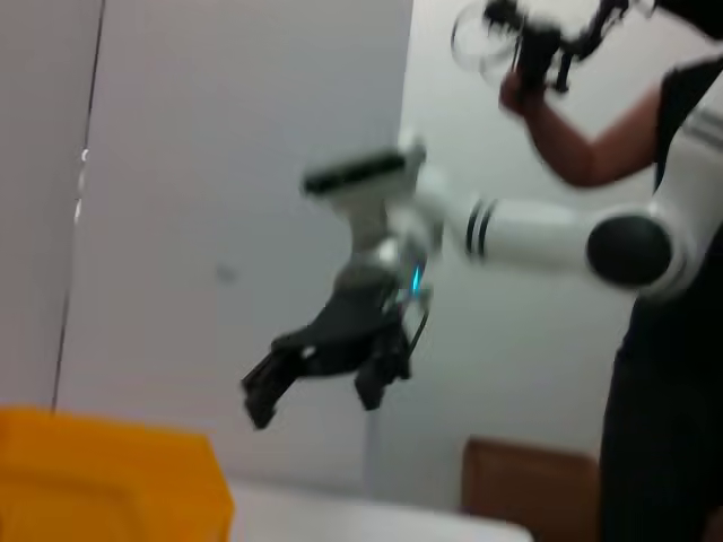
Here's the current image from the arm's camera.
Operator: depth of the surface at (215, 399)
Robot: That's 91.6 cm.
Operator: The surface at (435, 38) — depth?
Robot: Roughly 251.2 cm.
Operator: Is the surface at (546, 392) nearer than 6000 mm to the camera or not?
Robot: Yep.
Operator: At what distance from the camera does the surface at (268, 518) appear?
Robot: About 76.3 cm.
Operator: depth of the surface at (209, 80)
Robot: Close to 92.6 cm.
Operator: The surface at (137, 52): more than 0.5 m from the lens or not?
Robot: Yep.
